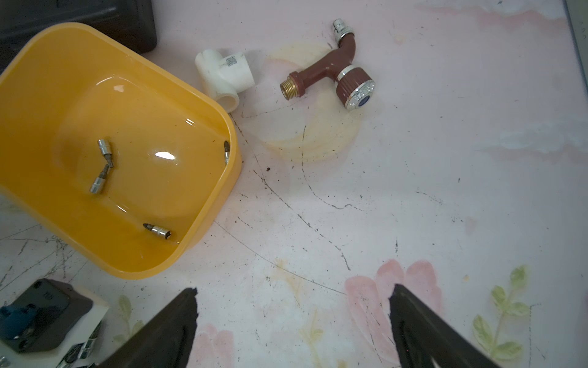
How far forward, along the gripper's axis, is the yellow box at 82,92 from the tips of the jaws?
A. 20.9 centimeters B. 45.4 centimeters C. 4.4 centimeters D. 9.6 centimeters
A
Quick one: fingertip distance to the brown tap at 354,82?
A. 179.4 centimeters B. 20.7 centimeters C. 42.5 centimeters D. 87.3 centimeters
B
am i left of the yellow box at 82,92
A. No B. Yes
A
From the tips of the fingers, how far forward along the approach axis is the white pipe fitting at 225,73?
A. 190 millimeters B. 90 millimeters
A
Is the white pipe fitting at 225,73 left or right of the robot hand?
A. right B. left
B
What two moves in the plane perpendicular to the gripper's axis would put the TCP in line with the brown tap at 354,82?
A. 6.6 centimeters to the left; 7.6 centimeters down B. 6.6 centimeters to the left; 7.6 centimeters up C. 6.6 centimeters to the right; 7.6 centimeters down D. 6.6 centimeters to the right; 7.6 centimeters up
D
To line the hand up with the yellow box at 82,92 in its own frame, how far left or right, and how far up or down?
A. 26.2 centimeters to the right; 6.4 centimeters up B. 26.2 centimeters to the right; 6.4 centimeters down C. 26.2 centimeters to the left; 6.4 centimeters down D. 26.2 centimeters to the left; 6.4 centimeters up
D
